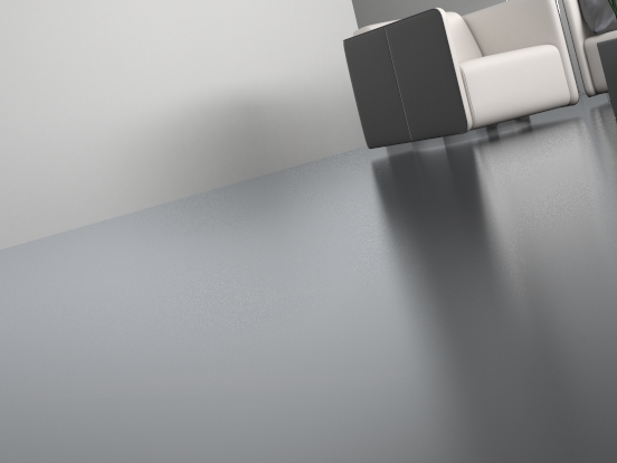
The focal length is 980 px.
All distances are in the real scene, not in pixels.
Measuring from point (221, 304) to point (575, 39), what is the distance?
4401mm

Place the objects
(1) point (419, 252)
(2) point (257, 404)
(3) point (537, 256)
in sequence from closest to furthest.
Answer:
(2) point (257, 404), (3) point (537, 256), (1) point (419, 252)

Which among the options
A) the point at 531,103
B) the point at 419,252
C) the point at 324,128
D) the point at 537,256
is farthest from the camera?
the point at 324,128

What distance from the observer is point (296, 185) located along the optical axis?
175 inches

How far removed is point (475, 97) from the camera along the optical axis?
4649 millimetres

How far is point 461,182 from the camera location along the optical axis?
2757 mm

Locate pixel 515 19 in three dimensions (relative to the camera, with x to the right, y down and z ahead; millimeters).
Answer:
(1101, -1113, 5134)

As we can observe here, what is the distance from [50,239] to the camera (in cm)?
455

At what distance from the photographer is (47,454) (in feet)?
3.22

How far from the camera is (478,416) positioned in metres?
0.81

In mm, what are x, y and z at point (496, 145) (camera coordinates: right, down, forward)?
(756, -343, 3973)

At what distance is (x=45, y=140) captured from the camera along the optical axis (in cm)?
496

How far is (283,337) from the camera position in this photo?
1.27 metres

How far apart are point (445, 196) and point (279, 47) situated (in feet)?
14.3

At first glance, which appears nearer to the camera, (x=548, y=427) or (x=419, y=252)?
(x=548, y=427)

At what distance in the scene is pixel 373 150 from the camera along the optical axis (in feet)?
20.6

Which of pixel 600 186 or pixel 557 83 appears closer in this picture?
pixel 600 186

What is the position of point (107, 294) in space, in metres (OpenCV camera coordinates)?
(-0.42, 0.13, 2.09)

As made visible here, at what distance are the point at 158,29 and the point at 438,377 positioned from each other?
504cm

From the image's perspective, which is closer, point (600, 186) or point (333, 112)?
point (600, 186)

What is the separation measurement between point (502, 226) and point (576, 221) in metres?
0.17

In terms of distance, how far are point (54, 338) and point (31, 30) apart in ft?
11.9

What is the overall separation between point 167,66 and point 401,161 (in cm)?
195
